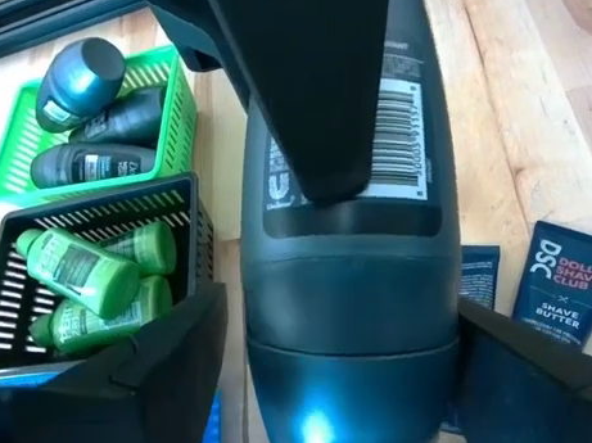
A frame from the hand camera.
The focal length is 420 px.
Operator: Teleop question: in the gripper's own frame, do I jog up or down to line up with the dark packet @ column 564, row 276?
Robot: down
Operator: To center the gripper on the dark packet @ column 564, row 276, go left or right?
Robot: right
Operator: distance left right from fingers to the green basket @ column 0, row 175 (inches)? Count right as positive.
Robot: -9.0
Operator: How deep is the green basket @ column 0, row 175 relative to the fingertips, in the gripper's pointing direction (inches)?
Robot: 8.3
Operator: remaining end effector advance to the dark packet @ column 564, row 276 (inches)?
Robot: 3.8
